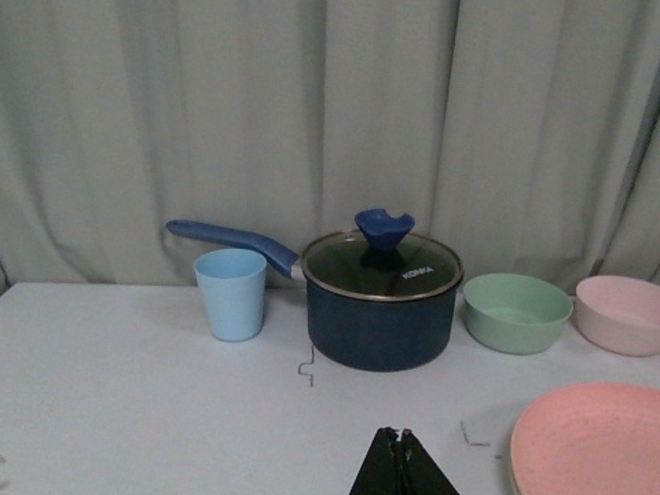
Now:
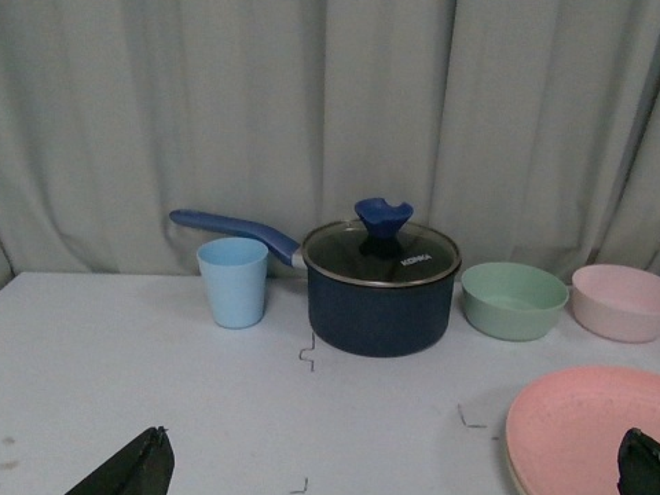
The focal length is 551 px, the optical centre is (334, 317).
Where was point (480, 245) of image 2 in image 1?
[482, 256]
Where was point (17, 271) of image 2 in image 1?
[11, 282]
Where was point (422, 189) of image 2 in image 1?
[424, 199]
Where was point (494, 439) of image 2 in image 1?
[497, 458]
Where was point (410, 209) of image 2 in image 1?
[411, 221]
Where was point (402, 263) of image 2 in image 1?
[403, 276]
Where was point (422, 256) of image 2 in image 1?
[424, 269]
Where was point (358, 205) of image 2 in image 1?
[358, 216]
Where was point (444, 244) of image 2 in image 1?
[446, 255]
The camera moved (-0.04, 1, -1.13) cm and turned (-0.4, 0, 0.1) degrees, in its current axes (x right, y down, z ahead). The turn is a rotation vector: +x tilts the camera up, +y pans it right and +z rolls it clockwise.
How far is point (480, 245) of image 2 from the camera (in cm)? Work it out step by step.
In image 1: (482, 256)
Lens distortion: small
Corrected for the turn = (482, 256) rotated by (0.4, 0, -0.1) degrees = (482, 252)
Shift in y = 252 - 245 = 7 px, too small to triangulate
Estimated depth ≈ 68.2 cm
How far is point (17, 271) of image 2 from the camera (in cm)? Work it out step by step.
In image 1: (11, 282)
Lens distortion: small
Corrected for the turn = (11, 282) rotated by (0.4, 0, -0.1) degrees = (11, 279)
Shift in y = 279 - 271 = 8 px, too small to triangulate
Estimated depth ≈ 72.0 cm
